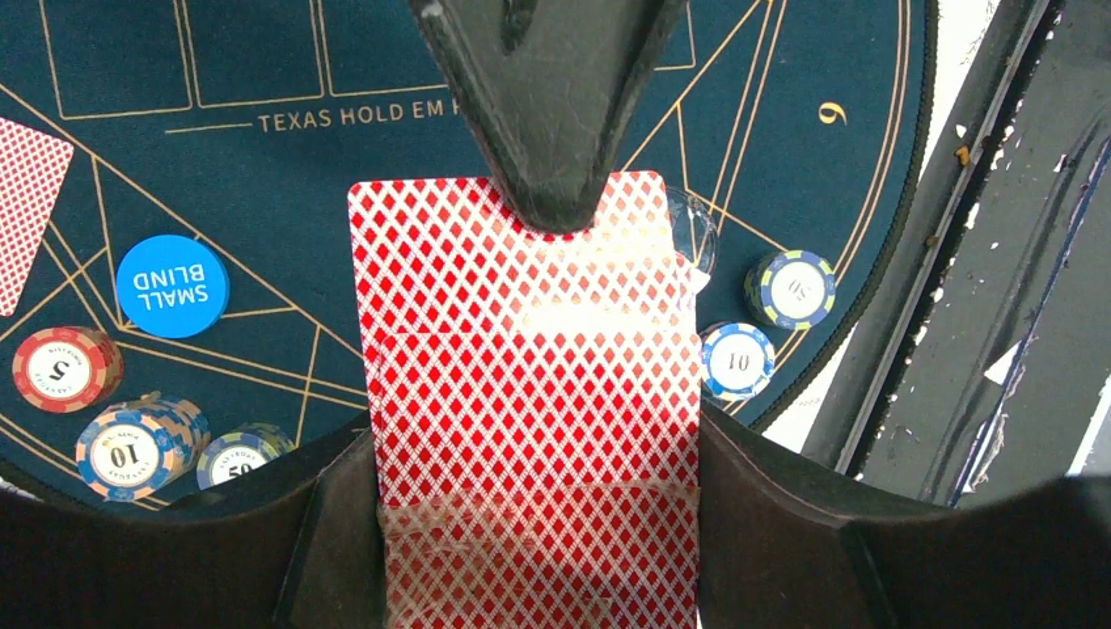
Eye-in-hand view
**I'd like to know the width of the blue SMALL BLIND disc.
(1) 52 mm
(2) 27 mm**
1

